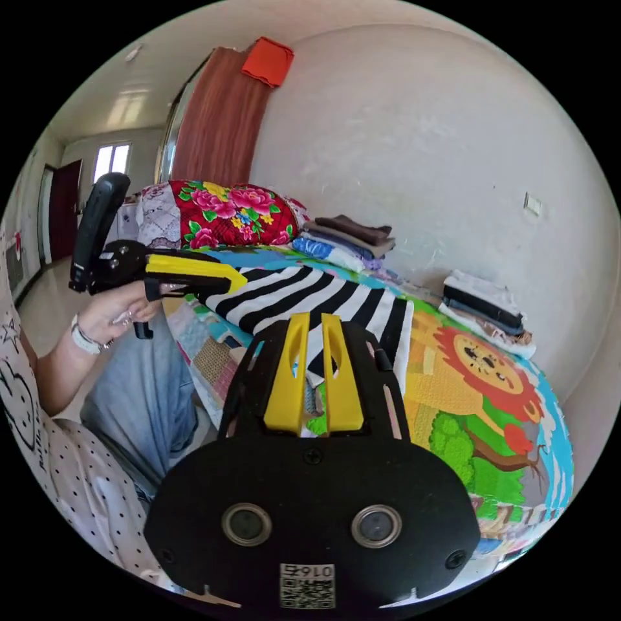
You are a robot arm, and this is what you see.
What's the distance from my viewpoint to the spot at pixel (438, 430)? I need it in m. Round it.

0.19

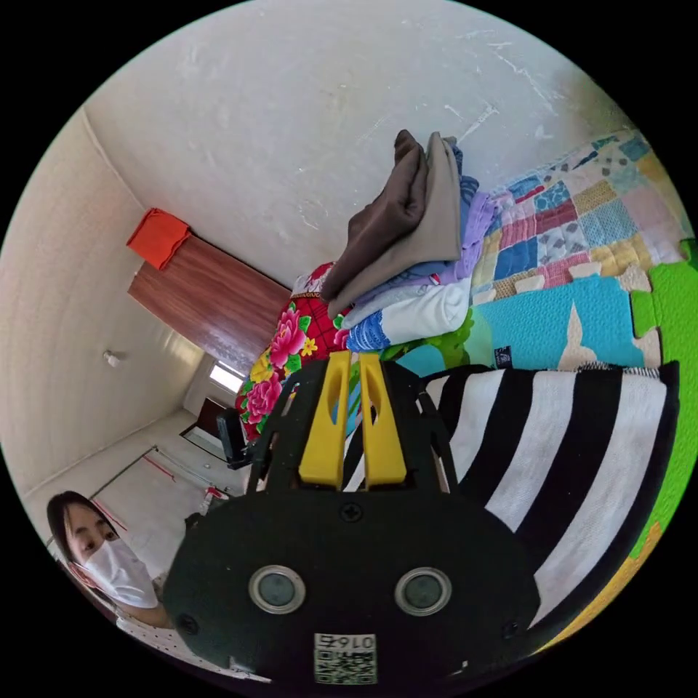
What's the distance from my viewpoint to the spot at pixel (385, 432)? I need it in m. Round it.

0.07

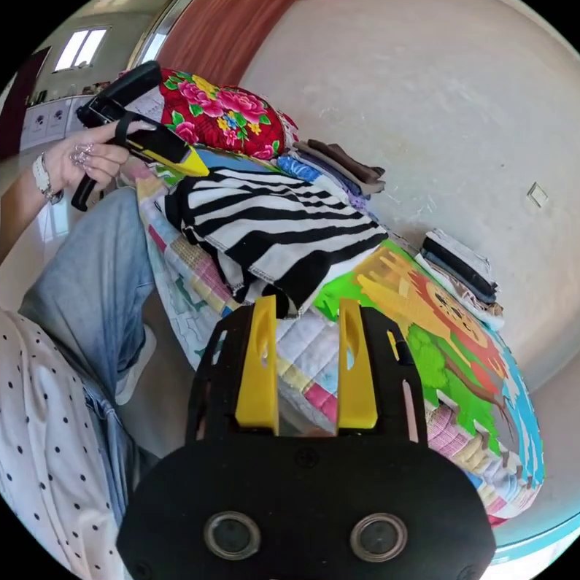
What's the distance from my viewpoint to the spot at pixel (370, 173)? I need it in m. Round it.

0.84

